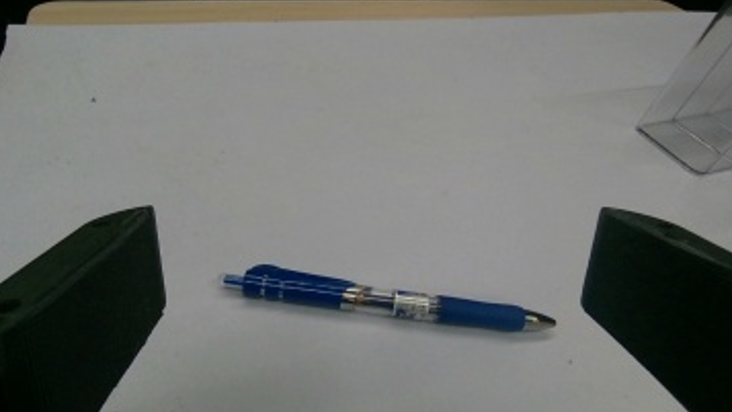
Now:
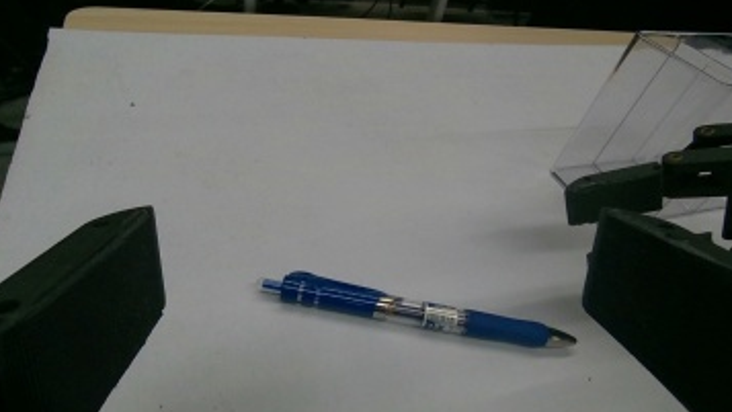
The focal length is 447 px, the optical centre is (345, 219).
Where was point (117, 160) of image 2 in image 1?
[76, 159]
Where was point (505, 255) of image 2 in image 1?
[482, 236]
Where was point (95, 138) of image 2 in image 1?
[53, 137]
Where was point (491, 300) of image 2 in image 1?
[466, 284]
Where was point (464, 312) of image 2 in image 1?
[436, 299]
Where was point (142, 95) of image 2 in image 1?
[104, 89]
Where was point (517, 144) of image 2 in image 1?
[497, 120]
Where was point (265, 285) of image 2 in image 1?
[227, 281]
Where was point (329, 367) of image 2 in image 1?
[294, 363]
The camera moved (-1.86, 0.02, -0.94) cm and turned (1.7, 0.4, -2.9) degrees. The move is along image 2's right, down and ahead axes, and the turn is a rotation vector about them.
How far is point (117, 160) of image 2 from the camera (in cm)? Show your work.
Match in image 1: (76, 159)
Lens distortion: small
Corrected for the turn = (76, 159) rotated by (-1.7, -0.4, 2.9) degrees = (76, 159)
Parallax in x = 76 - 117 = -41 px
Pixels from centre = 76 - 345 = -269 px
Depth = (focal length × move right - pixels from centre × move ahead) / parallax = (447 × (-1.86) - (-269) × (-0.94)) / (-41) = (-831.42 - 252.86) / (-41) = -1084.28 / (-41) = 26.4 cm
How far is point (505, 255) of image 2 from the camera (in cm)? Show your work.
Match in image 1: (482, 236)
Lens distortion: small
Corrected for the turn = (482, 236) rotated by (-1.7, -0.4, 2.9) degrees = (477, 256)
Parallax in x = 477 - 505 = -28 px
Pixels from centre = 477 - 345 = 132 px
Depth = (focal length × move right - pixels from centre × move ahead) / parallax = (447 × (-1.86) - 132 × (-0.94)) / (-28) = (-831.42 - (-124.08)) / (-28) = -707.34 / (-28) = 25.3 cm
